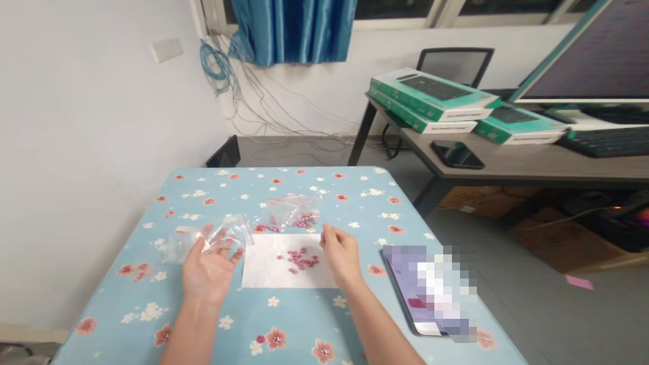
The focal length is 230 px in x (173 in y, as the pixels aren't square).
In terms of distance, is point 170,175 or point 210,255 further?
point 170,175

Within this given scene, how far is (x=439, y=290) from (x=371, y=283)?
0.305 feet

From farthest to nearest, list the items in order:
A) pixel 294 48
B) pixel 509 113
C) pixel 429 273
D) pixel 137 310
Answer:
pixel 294 48, pixel 509 113, pixel 429 273, pixel 137 310

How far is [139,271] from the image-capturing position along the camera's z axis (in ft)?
1.105

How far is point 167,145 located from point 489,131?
3.942 ft

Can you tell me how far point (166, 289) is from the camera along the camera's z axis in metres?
0.323

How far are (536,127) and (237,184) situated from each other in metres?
0.821

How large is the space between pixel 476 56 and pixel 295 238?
212.9cm

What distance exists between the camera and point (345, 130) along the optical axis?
236.1cm

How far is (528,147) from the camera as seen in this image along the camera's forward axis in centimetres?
77.5

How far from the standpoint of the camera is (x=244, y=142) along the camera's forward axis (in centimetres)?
200.6

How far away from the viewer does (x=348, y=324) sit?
339 mm

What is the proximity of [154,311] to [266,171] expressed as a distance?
46.9 centimetres

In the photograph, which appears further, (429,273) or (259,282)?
(429,273)

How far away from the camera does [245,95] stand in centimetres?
186.0

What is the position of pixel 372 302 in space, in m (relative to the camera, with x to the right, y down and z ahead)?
(0.058, 0.205, 0.318)

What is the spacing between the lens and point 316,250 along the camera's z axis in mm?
433

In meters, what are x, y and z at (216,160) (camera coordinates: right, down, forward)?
(-0.626, -0.174, 1.259)

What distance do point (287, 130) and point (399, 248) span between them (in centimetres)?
196.9

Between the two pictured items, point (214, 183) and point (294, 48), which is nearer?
point (214, 183)

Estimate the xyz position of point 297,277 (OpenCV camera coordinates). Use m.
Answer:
(-0.046, 0.211, 0.383)

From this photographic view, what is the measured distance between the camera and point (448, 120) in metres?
0.783

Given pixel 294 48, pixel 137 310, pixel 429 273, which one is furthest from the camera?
pixel 294 48
